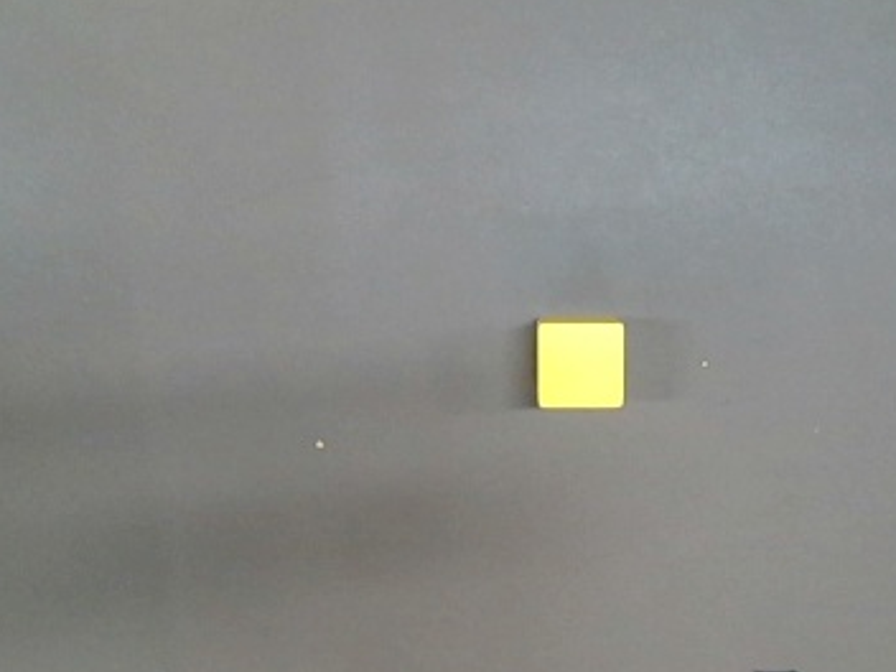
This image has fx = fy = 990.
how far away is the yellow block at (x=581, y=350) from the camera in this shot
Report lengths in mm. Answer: The z-distance from the camera to the yellow block at (x=581, y=350) is 581 mm.
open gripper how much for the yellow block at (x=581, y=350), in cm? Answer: The true width of the yellow block at (x=581, y=350) is 5 cm.
